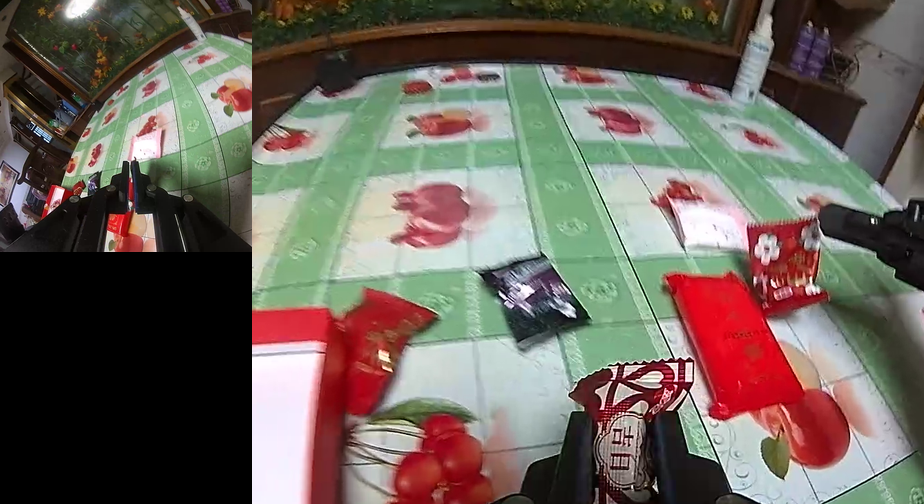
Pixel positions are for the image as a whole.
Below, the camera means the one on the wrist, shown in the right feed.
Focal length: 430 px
**Question:** Any idea how wide the black packet at (533, 300) is?
**Answer:** approx. 0.039 metres

**Question:** which is nearer, the red flowered packet at (782, 262) or the small red packet at (381, 345)
**Answer:** the small red packet

**Question:** What depth would a depth sensor at the camera report for the green fruit-print tablecloth at (540, 151)?
**Answer:** approx. 0.384 metres

**Question:** How much distance lies between the red flowered packet at (782, 262) and the small red packet at (381, 345), point to point?
**Answer:** approx. 0.246 metres

